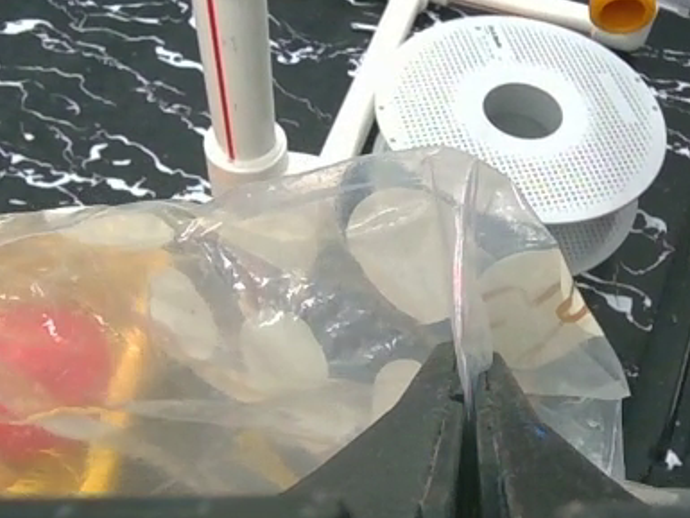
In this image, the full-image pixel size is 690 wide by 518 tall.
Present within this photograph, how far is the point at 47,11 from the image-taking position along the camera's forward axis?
2.170ft

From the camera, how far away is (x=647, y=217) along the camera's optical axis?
1.796 ft

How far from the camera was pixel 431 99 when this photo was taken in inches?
20.33

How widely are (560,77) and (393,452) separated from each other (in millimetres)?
492

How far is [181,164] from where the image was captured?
1.864ft

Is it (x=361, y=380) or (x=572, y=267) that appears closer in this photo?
(x=361, y=380)

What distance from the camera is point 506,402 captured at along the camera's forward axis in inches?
4.22

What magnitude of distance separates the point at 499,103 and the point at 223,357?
386 millimetres

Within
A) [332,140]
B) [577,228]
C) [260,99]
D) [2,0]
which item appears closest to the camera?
[260,99]

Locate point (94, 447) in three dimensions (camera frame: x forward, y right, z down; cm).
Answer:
(20.8, -6.2, 4.8)

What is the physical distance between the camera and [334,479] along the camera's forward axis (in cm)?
8.4

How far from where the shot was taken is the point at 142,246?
8.15 inches

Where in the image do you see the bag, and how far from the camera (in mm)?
(273, 336), 190 mm

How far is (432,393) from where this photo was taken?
0.369ft

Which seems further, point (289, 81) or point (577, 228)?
point (289, 81)

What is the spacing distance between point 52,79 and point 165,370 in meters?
0.477

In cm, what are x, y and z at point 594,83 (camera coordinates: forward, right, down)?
(53.3, 17.8, -12.6)
